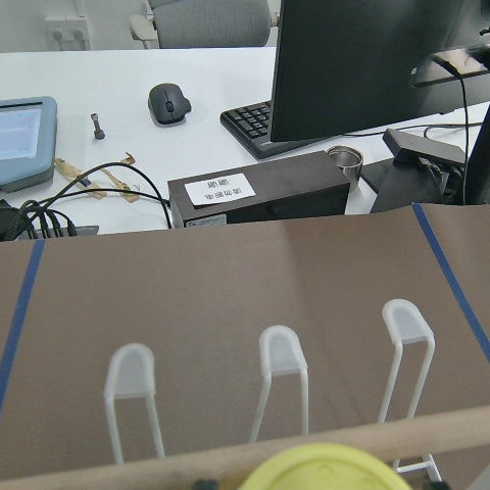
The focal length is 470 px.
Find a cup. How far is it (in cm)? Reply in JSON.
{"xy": [346, 157], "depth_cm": 71.0}
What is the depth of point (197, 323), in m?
0.414
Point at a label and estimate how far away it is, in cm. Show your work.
Position in the image: (227, 188)
Opposite edges: (188, 196), (250, 184)
Span in the image = sqrt((250 - 188)^2 + (196 - 184)^2) = 63 px
Actual span: about 8.0 cm
Distance = focal length * actual span / span in the image = 470 * 8.0 / 63 = 59.7 cm
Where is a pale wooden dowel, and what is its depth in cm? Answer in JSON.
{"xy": [462, 429], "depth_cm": 17.4}
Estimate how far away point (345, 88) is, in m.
0.540
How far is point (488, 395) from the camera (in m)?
0.380
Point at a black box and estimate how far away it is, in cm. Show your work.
Position in the image: (303, 186)
Opposite edges: (169, 198), (348, 181)
Span in the image = sqrt((348 - 169)^2 + (198 - 181)^2) = 180 px
Actual span: about 23.3 cm
Distance = focal length * actual span / span in the image = 470 * 23.3 / 180 = 60.8 cm
